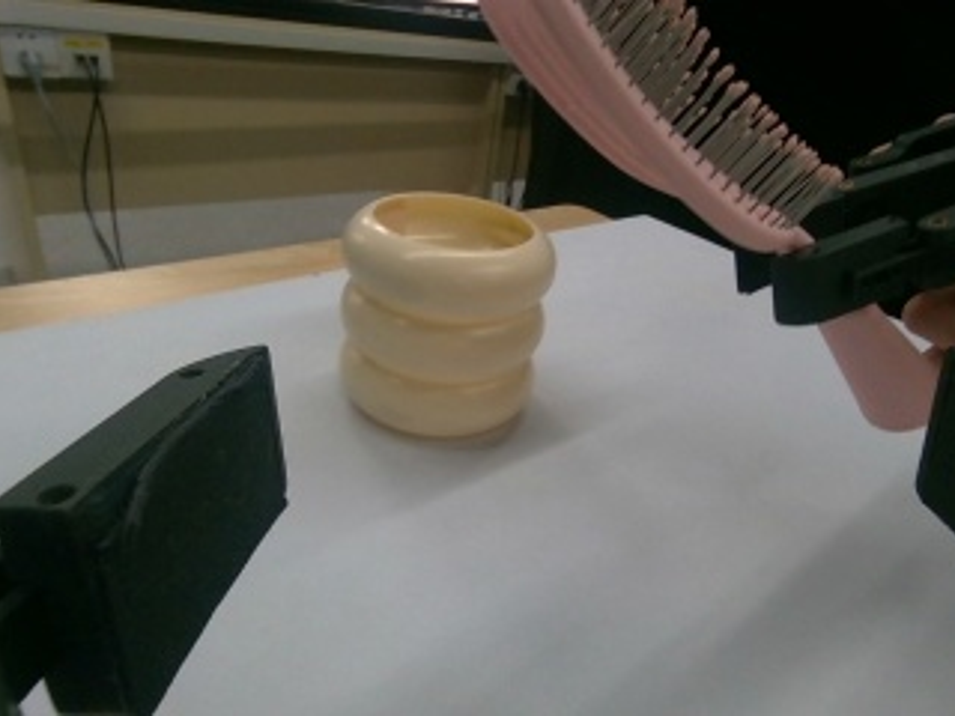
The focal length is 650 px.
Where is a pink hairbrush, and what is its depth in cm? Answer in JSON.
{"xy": [762, 174], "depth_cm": 18.0}
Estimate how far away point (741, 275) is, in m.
0.224
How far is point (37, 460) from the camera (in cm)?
27.2
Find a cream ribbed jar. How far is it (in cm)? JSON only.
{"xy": [449, 258], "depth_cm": 27.8}
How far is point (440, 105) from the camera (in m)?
1.787
